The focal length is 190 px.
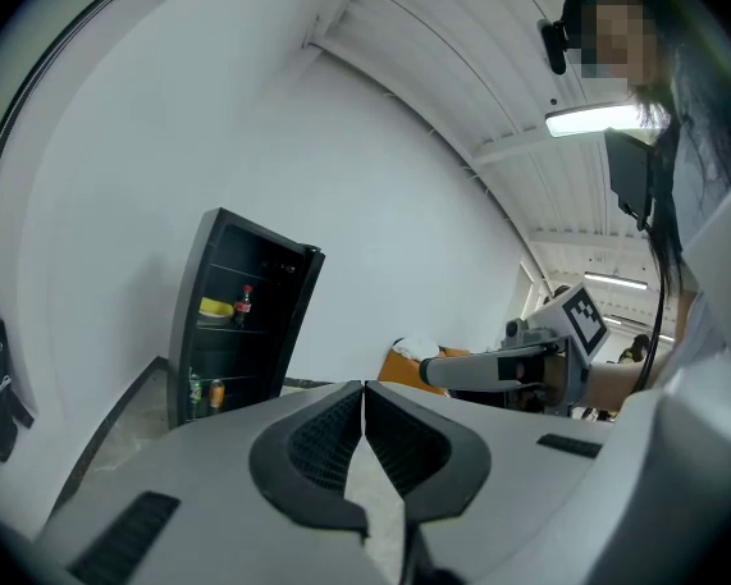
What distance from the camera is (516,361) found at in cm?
12.3

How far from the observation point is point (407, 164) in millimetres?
1554

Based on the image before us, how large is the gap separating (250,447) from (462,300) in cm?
253.0

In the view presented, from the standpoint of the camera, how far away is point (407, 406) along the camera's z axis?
0.077 metres

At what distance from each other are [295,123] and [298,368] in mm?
1869

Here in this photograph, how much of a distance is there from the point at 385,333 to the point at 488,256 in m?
1.835

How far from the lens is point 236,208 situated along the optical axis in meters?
1.029

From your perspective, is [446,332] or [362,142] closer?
[362,142]

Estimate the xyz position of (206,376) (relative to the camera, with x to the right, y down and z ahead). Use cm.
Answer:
(-77.3, 42.3, 74.9)

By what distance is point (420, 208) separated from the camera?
1.706 meters

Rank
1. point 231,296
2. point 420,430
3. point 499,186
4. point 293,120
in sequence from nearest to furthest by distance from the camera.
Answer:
point 420,430 → point 231,296 → point 293,120 → point 499,186

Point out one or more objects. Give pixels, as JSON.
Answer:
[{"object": "white slatted ceiling", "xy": [441, 46]}, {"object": "strip light", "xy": [599, 118]}]

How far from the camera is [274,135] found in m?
1.021

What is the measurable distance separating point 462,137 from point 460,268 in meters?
1.489

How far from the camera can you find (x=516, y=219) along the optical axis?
238.9 centimetres

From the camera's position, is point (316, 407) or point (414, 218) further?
point (414, 218)

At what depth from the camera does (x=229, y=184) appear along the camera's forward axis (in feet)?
3.187

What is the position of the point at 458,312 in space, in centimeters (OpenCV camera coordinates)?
(115.7, 26.0, 226.4)
